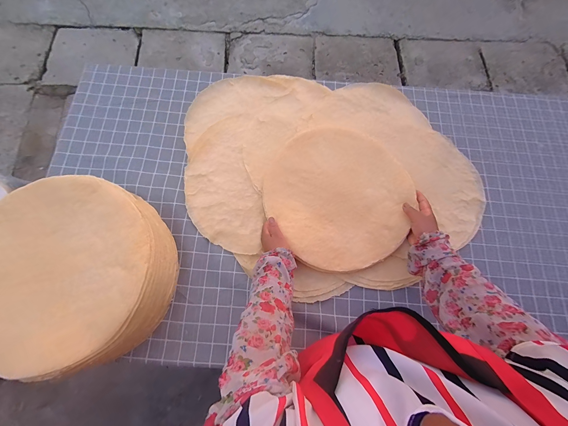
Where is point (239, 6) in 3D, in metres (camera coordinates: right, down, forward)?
(-0.325, -1.511, 1.832)

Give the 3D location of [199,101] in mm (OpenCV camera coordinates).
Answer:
(-241, -318, 716)

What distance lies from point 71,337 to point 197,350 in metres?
0.23

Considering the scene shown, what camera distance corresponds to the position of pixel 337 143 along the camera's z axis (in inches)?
25.63

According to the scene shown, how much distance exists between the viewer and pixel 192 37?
1742mm

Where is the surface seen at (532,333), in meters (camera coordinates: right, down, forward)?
(0.346, 0.168, 0.349)

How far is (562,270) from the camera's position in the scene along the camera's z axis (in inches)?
25.19

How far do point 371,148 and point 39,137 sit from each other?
1.86 meters

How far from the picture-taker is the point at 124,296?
45.9 cm

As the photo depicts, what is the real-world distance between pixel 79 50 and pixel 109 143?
5.348 ft

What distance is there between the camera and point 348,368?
10.70 inches

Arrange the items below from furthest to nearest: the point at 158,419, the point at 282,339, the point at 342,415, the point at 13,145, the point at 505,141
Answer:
1. the point at 13,145
2. the point at 158,419
3. the point at 505,141
4. the point at 282,339
5. the point at 342,415

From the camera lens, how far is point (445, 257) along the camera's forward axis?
0.50 metres

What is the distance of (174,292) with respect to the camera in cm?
58.6

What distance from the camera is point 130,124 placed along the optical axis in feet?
2.32

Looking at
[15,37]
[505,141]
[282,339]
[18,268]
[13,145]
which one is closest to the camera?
[282,339]

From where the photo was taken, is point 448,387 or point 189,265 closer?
point 448,387

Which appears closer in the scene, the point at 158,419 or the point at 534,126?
the point at 534,126

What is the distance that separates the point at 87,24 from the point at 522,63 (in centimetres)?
305.4

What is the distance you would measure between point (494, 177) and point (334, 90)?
511 mm

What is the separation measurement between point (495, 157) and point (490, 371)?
0.68m

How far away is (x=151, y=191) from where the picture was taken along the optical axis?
2.129 ft

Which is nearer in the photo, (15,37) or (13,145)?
(13,145)
